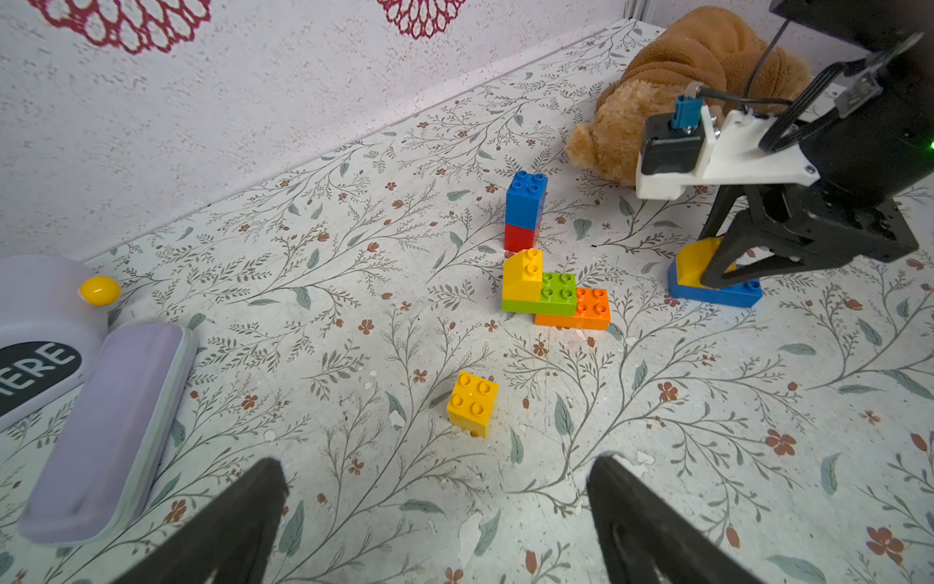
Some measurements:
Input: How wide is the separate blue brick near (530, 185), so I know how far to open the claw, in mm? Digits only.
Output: 35
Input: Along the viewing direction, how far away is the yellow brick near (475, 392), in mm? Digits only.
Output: 248
